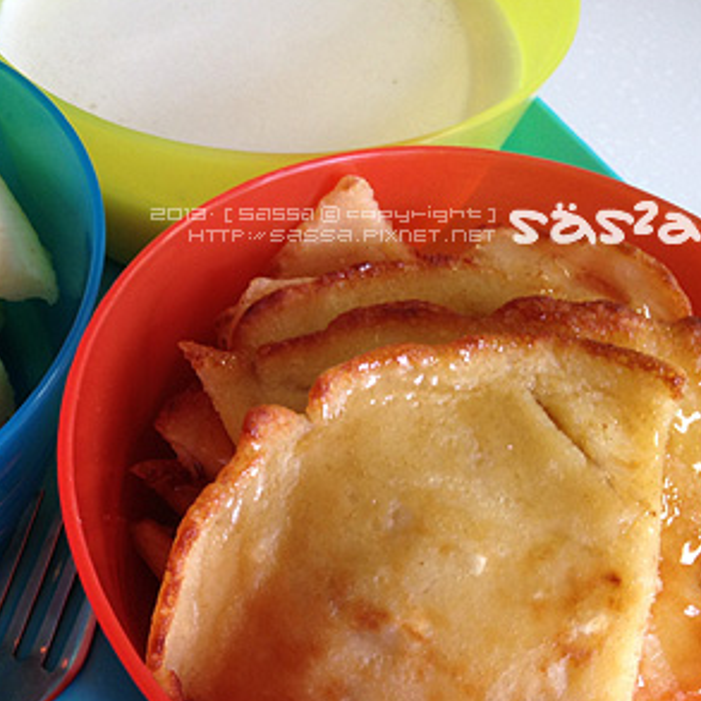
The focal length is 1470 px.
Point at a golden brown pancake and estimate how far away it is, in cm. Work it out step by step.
Location: (460, 288)
Edge pixels: (226, 317), (666, 269)
Apparent size = √((666 − 226)² + (317 − 269)²) = 443 px
Real size ≈ 7.9 cm
Distance from the camera = focal length × real size ÷ apparent size = 1470 × 7.9 ÷ 443 = 26.2 cm
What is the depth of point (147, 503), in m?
0.270
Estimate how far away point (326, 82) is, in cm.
33.9
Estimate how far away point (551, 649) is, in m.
0.221
